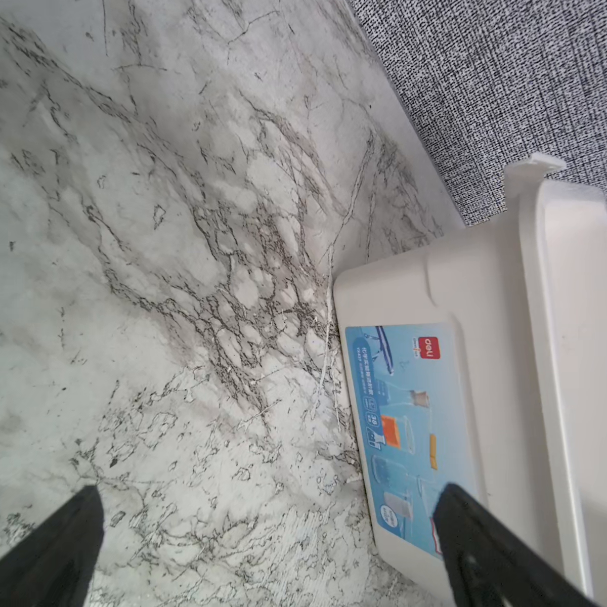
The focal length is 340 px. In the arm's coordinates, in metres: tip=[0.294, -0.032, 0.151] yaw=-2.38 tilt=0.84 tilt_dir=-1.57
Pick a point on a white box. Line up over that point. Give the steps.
White box: pixel (505, 294)
Where the gripper would land: (119, 422)
Error right in the picture ≈ 0.172 m
Error up in the picture ≈ 0.071 m
Picture right, in the arm's axes = (cos(yaw), sin(yaw)) = (cos(-2.38), sin(-2.38)) = (-0.724, -0.690)
Picture up, in the arm's axes = (-sin(yaw), cos(yaw)) = (0.690, -0.724)
Move = error right × picture right + error up × picture up = 0.172 × (-0.724, -0.690) + 0.071 × (0.690, -0.724) = (-0.076, -0.170) m
New position = tip + move = (0.294, -0.032) + (-0.076, -0.170) = (0.218, -0.202) m
Length of the move = √((-0.076)² + (-0.170)²) = 0.186 m
Lined up before the move (within 0.02 m)? 0.186 ≥ 0.02, so no
